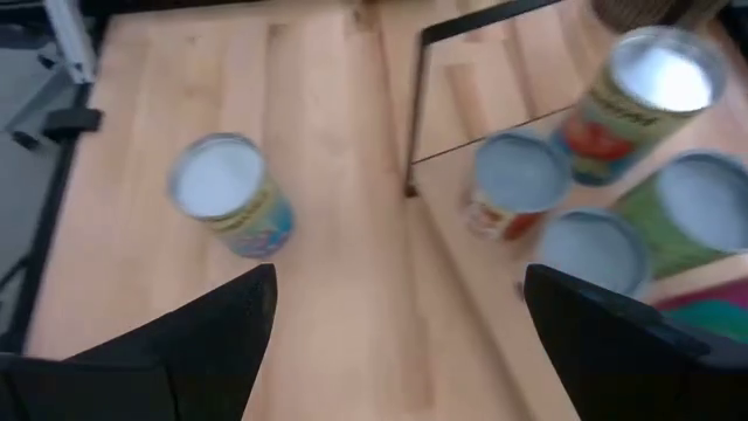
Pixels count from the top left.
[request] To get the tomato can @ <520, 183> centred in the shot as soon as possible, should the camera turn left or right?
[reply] right
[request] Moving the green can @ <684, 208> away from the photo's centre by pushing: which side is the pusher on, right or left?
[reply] left
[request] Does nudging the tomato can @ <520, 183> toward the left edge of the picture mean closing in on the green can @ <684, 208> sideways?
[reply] no
